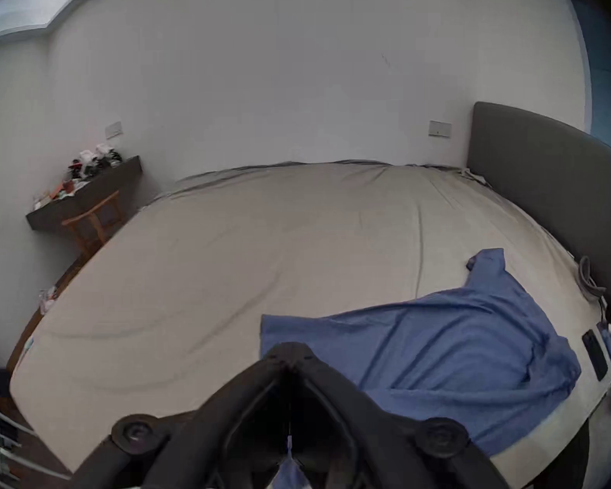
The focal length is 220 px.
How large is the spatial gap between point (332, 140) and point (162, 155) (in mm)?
1102

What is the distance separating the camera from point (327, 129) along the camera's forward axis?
45.58 inches

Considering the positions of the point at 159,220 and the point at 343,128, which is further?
the point at 343,128

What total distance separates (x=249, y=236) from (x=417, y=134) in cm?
120.1

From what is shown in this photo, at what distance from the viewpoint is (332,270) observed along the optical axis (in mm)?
509

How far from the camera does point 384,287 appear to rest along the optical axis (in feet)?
1.504

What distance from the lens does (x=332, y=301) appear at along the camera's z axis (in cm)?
43.6

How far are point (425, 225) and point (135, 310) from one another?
0.866 m

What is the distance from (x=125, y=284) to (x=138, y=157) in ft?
3.829

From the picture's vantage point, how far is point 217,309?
424mm

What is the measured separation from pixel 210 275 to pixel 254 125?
986mm

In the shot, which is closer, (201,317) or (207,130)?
(201,317)

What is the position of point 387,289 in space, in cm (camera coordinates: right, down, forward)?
(18.0, 9.6, 45.4)

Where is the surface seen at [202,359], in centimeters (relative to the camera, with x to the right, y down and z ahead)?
(-18.2, 20.6, 33.0)

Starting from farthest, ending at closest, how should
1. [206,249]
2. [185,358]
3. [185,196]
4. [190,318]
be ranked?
[185,196]
[206,249]
[190,318]
[185,358]

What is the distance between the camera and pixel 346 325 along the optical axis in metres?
0.386

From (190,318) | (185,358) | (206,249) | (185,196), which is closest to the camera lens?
(185,358)

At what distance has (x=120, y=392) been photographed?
0.809 feet

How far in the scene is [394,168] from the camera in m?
1.179

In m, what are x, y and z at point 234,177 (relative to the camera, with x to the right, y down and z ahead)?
(-0.387, -0.371, 1.134)

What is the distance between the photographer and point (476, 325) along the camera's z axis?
35.1 cm

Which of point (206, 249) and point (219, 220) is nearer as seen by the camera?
point (206, 249)

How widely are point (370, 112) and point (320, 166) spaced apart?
44.0 cm
